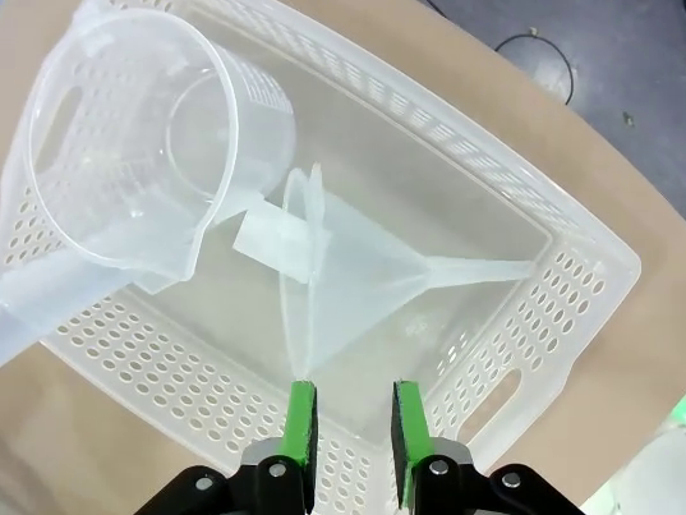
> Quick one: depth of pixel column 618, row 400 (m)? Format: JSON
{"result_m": 0.275}
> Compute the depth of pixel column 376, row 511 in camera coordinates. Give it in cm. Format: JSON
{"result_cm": 25.1}
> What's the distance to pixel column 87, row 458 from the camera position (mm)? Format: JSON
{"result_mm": 338}
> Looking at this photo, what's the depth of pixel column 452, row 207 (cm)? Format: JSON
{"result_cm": 25.7}
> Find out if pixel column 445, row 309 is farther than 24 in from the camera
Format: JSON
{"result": false}
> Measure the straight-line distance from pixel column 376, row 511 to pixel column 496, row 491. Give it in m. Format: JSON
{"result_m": 0.190}
